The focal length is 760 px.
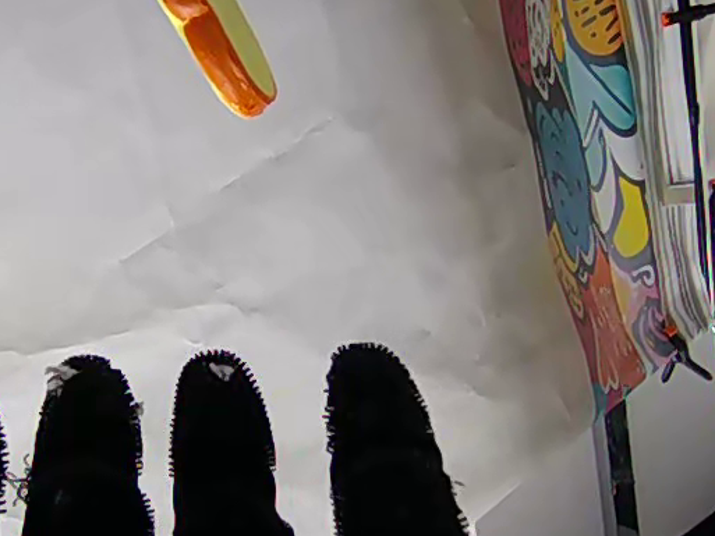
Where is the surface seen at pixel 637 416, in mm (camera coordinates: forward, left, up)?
(2523, -855, -459)

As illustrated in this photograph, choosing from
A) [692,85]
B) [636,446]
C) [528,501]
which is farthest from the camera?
[636,446]

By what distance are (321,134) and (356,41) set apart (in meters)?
0.128

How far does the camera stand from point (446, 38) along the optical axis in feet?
3.438

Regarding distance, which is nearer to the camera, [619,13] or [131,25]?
[131,25]

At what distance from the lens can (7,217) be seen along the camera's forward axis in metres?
0.682

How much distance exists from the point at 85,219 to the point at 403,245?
42.5cm

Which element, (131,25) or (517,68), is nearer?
(131,25)

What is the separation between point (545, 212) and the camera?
1.221 m

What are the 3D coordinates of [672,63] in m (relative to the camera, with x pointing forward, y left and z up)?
(1.401, -0.543, 0.361)

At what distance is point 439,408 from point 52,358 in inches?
21.41

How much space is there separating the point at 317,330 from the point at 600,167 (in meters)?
0.678

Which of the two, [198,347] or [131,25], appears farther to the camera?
[198,347]

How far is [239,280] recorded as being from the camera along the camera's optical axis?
84.0cm

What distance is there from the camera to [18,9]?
66.6 cm

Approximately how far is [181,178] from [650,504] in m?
2.310

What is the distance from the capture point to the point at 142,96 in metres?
0.749

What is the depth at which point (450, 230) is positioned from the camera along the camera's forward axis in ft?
3.484

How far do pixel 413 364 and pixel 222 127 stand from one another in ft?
1.362

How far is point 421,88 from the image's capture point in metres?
1.010

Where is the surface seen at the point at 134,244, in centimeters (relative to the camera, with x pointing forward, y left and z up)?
(76.1, 23.0, 2.4)

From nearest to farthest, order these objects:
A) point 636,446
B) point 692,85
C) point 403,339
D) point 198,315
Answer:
point 198,315, point 403,339, point 692,85, point 636,446

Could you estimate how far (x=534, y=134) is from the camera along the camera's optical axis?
1.213 m
